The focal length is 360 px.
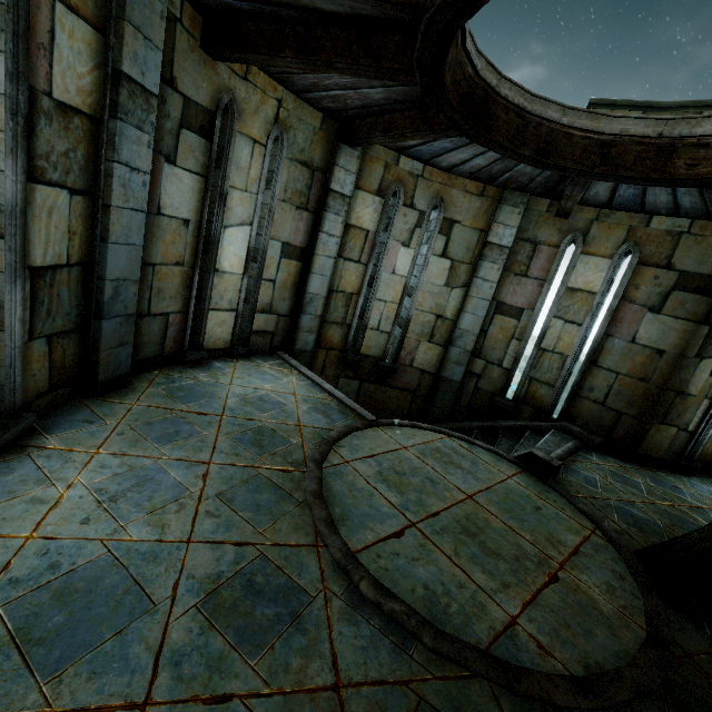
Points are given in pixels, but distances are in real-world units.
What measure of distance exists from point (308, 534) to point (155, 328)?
11.2 ft

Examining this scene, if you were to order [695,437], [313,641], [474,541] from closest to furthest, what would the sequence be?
[313,641], [474,541], [695,437]

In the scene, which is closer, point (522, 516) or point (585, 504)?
point (522, 516)

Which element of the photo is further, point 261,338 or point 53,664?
point 261,338

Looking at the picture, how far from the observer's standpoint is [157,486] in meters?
2.93

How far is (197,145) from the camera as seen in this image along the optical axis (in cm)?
435

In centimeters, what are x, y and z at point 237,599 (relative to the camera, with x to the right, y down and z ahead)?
(-74, 153, 223)

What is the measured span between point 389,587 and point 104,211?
412 centimetres

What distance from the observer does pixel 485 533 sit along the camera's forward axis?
11.4 feet

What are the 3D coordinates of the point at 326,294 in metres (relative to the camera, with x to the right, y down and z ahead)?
(-0.57, -1.19, 6.87)

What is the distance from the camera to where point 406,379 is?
814cm

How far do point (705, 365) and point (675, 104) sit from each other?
432 centimetres

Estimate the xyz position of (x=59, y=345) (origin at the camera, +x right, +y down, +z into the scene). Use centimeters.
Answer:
(-282, -10, 338)

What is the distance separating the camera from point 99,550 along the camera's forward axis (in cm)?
229

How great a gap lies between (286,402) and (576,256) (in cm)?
600

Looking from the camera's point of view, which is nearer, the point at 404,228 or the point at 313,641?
the point at 313,641

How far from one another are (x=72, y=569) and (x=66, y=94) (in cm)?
344

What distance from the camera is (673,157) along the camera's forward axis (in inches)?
152

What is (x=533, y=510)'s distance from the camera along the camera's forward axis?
4102 millimetres

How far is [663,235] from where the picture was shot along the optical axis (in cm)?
600

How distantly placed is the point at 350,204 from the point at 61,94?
4486 millimetres

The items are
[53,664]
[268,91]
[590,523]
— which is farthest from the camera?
[268,91]

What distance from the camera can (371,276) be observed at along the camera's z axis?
7.53 m
